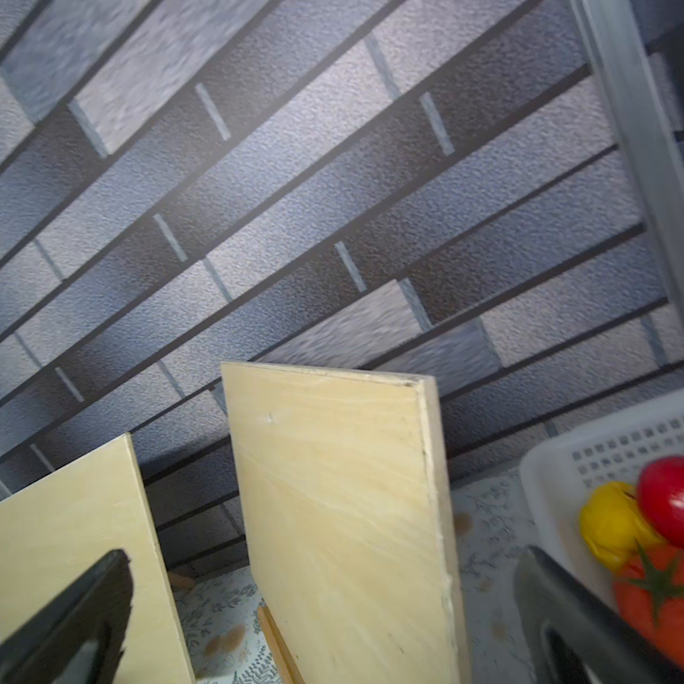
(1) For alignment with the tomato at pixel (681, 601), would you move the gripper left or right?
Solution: right
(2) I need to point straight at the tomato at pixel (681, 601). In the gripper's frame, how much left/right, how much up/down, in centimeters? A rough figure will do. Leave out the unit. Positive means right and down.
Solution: 23, 16
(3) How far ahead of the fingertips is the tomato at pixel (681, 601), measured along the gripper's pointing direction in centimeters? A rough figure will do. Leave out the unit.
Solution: 9
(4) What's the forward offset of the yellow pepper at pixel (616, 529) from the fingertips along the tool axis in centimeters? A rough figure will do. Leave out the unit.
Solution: 15
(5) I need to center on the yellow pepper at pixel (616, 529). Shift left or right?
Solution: right
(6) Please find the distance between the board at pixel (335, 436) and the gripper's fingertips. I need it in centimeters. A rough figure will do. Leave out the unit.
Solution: 13
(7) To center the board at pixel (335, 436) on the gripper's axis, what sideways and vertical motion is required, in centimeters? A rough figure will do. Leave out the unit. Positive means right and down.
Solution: 1, 6
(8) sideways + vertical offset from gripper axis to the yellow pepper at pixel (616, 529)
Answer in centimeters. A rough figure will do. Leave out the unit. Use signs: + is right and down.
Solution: 23, 17
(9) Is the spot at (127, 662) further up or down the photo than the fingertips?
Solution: down
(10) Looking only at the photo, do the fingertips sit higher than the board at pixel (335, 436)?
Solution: no
